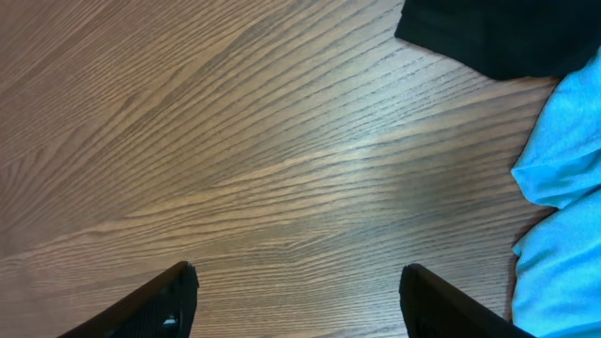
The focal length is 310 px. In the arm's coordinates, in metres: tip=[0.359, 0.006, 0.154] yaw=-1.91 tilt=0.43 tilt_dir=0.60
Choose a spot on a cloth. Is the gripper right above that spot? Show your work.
Cloth: pixel (516, 38)
Going straight down, the gripper lands at: (369, 177)
Offset right in the picture ≈ 0.085 m
Offset up in the picture ≈ 0.096 m
Picture right, in the arm's axes = (cos(yaw), sin(yaw)) = (cos(-1.91), sin(-1.91)) = (-0.333, -0.943)
Picture up, in the arm's axes = (-sin(yaw), cos(yaw)) = (0.943, -0.333)
Move = offset right × picture right + offset up × picture up = 0.085 × (-0.333, -0.943) + 0.096 × (0.943, -0.333) = (0.062, -0.112) m
Target = tip + move = (0.359, 0.006) + (0.062, -0.112) = (0.421, -0.106) m
Distance to move = √(0.062² + (-0.112)²) = 0.128 m
Lined up (within 0.02 m)? 0.128 ≥ 0.02, so no
